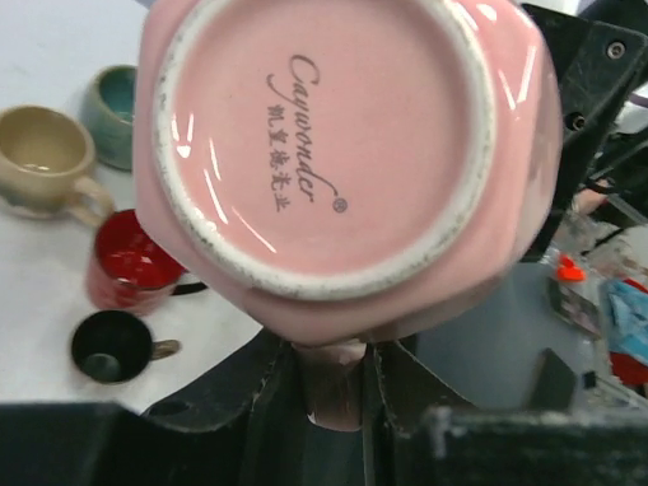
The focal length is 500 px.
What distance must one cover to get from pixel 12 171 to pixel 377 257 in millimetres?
486

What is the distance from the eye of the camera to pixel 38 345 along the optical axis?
0.473 m

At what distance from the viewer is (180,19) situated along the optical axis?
84mm

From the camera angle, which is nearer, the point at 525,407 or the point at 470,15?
the point at 470,15

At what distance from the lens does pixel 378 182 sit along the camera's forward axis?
0.267ft

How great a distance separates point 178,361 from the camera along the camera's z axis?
20.76 inches

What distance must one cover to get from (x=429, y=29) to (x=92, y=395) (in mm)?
493

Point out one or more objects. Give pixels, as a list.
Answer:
- beige mug [31,159]

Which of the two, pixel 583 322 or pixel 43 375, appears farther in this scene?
pixel 583 322

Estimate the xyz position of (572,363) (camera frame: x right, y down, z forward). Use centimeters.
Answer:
(43.5, 21.1, 84.3)

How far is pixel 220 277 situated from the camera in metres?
0.086

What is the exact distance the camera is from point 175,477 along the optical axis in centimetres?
3.3

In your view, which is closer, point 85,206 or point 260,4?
point 260,4

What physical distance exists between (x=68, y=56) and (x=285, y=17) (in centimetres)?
68.4

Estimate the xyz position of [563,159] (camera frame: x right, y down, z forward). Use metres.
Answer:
(0.100, -0.035, 0.203)

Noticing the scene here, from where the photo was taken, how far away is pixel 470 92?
0.249 feet

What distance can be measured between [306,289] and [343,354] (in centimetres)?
2.8

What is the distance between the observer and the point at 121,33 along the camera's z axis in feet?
2.355
